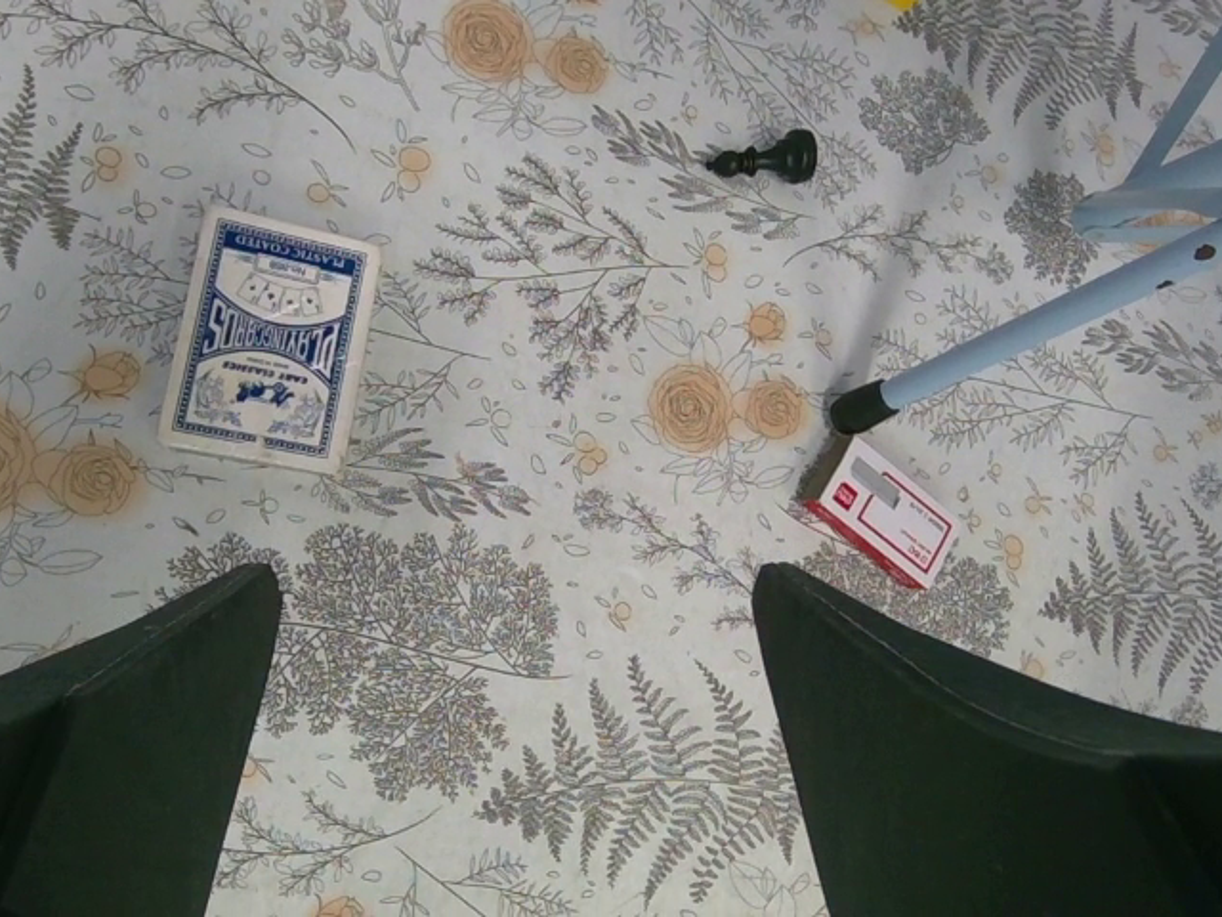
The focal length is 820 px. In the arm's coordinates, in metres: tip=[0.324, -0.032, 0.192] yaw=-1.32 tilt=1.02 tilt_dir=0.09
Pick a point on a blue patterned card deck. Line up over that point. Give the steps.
Blue patterned card deck: at (283, 277)
Where the gripper would land: (408, 569)
Gap right in the picture: about -0.051 m
Gap up in the picture: about 0.106 m
Picture right, in the arm's axes = (cos(yaw), sin(yaw)) = (cos(-1.32), sin(-1.32)) = (0.248, -0.969)
Picture up, in the arm's axes = (-sin(yaw), cos(yaw)) = (0.969, 0.248)
Move = gap right * picture right + gap up * picture up = -0.051 * (0.248, -0.969) + 0.106 * (0.969, 0.248) = (0.090, 0.076) m
New position = tip + move = (0.324, -0.032) + (0.090, 0.076) = (0.414, 0.044) m
Length of the move = sqrt(0.090^2 + 0.076^2) = 0.118 m
Lined up before moving (within 0.02 m)? 0.118 >= 0.02, so no
